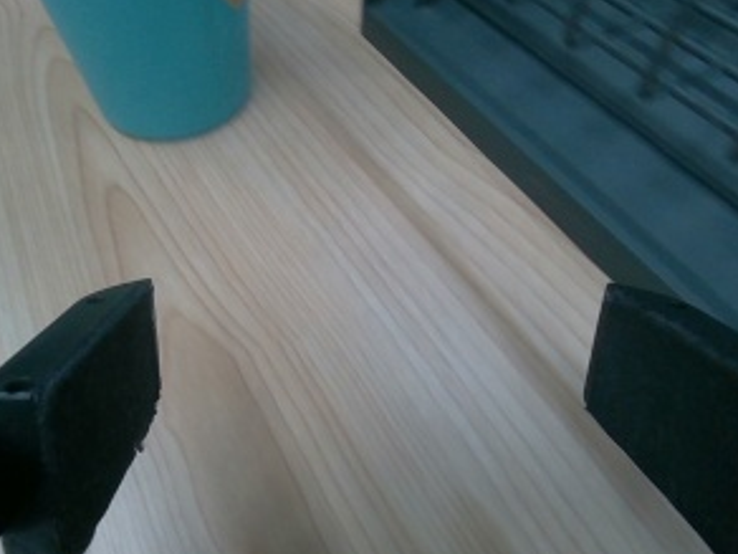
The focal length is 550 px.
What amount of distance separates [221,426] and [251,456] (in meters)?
0.011

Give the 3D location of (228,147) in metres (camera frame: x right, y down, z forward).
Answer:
(-0.051, -0.047, 0.196)

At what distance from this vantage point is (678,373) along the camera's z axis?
0.077 metres

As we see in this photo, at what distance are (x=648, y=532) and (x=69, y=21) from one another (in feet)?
0.686

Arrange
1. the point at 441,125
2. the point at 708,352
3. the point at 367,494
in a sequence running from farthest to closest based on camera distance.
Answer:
the point at 441,125 > the point at 367,494 > the point at 708,352

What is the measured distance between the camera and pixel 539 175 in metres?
0.180

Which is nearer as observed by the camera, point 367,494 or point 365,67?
point 367,494

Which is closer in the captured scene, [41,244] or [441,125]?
[41,244]

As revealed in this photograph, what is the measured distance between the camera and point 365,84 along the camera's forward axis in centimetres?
22.2

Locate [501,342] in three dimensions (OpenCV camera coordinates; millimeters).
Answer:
(36, 18, 155)

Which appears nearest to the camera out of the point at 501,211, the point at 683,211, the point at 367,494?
the point at 367,494

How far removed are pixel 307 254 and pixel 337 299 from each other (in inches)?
0.76

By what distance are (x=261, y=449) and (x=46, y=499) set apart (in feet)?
0.251

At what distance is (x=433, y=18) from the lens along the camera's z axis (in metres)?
0.218

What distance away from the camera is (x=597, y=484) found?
5.27 inches

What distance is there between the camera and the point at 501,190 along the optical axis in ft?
0.623

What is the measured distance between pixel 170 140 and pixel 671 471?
182 mm

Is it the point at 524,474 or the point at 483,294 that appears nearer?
the point at 524,474

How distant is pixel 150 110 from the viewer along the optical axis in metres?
0.185

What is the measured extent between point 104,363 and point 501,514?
0.098 meters

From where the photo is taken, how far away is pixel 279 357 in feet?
0.485

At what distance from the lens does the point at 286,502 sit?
0.414 ft

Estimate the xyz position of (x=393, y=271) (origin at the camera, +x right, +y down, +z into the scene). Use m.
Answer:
(0.007, -0.001, 0.167)
